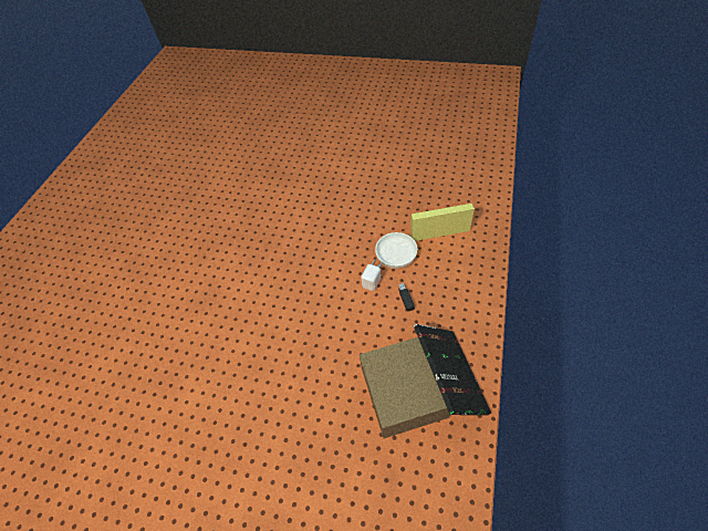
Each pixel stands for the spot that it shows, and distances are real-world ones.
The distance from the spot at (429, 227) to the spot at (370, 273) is 14 cm.
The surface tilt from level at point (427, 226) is 90 deg.
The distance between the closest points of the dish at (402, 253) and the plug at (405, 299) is 3 cm.
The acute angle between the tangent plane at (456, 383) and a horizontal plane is 45 deg.
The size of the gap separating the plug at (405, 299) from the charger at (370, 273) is 3 cm.
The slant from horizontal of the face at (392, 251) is 0 deg.
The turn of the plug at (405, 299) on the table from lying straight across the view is 75 deg.
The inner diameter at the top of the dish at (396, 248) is 7 cm.
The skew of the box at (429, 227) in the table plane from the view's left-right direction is 9 deg.
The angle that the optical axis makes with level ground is 54 deg.
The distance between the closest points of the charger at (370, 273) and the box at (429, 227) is 8 cm.
